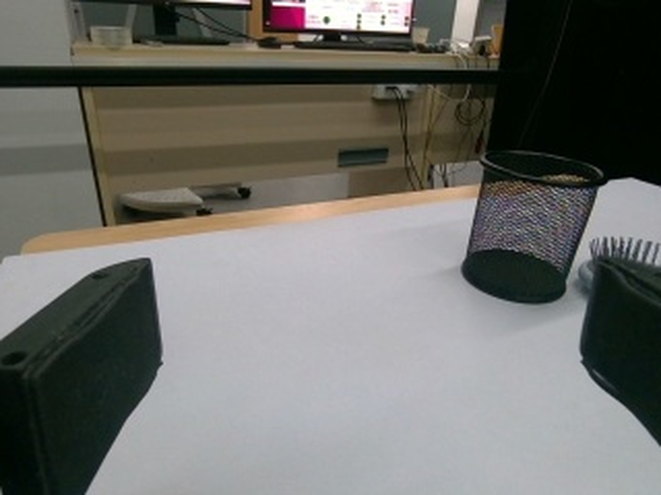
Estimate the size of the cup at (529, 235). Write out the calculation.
True size ≈ 12.5 cm
Endpoints: (516, 302), (546, 156)
Size in pixels = √((546 - 516)² + (302 - 156)²) = 149 px
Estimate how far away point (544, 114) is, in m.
1.448
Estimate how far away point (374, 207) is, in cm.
57.2
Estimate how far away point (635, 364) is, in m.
0.077
